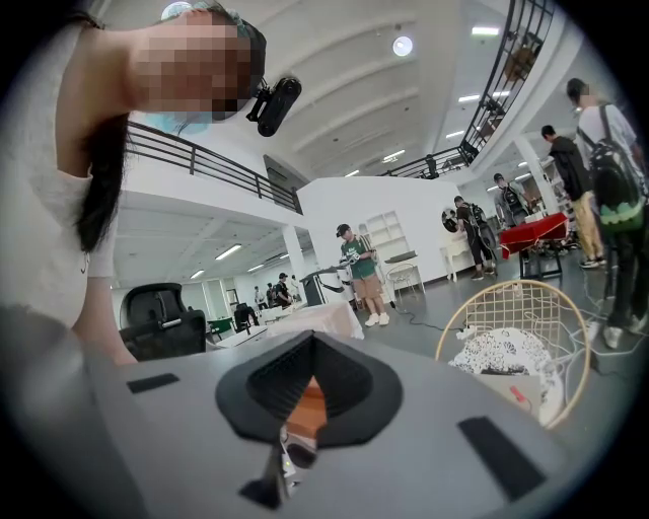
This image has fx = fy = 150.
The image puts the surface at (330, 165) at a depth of 20.4 feet.
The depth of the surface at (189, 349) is 1.8 feet.
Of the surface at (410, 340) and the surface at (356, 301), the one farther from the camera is the surface at (356, 301).
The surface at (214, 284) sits 17.9 feet from the camera.
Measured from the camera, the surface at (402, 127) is 15.0 feet away.
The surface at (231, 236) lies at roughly 11.4 feet from the camera.
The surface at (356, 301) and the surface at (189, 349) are 9.8 feet apart.
